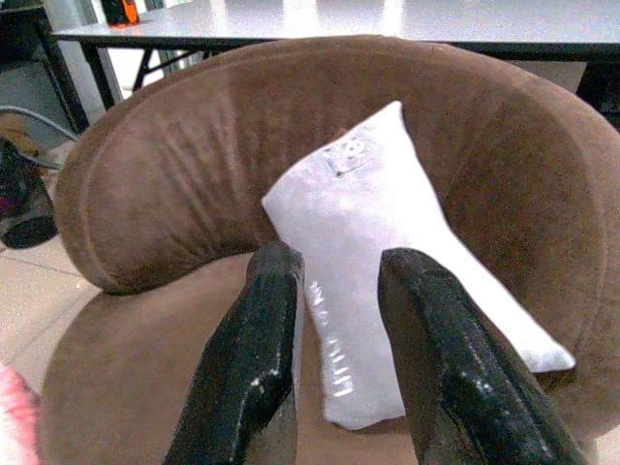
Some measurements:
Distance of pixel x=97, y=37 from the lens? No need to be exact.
~96 centimeters
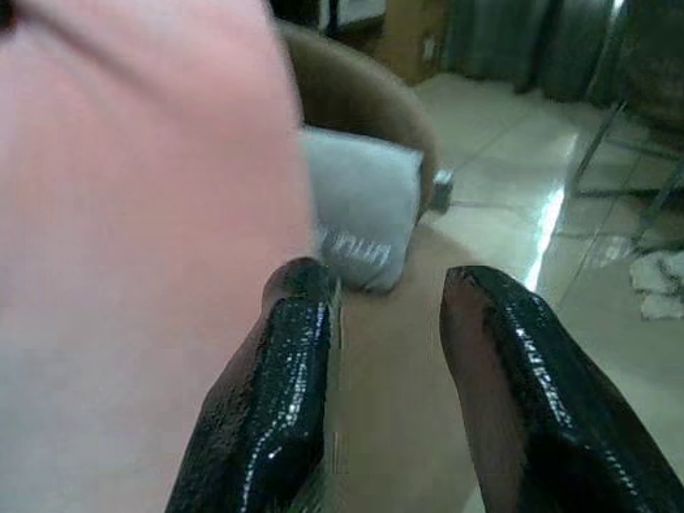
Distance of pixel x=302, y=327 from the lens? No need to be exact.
~7 centimeters
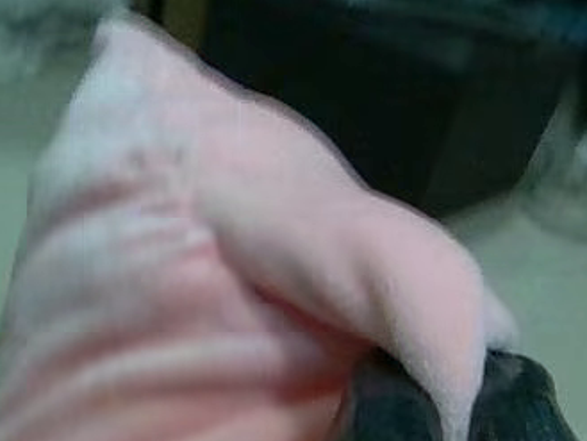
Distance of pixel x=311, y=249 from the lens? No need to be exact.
~11 centimeters
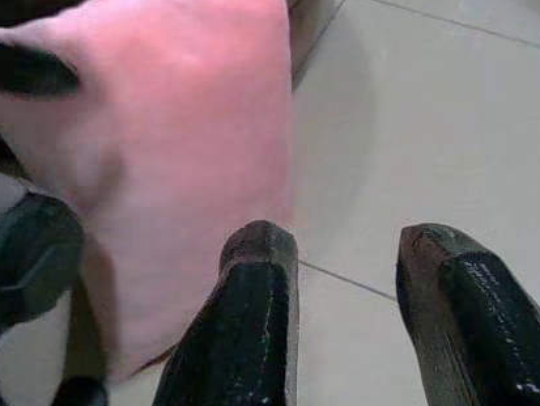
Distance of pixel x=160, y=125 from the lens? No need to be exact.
~42 centimeters
